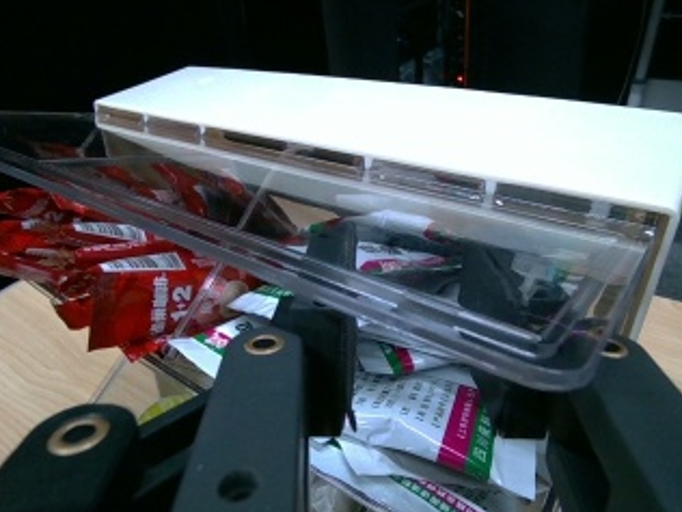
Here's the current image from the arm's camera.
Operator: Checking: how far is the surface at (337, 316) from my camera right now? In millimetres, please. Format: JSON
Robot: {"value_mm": 80}
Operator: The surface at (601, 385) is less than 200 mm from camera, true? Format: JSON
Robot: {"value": true}
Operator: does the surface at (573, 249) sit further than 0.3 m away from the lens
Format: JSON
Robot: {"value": false}
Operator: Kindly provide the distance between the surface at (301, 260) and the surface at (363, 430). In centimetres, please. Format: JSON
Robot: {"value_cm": 6.6}
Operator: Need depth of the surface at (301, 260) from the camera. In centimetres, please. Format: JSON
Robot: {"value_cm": 8.6}
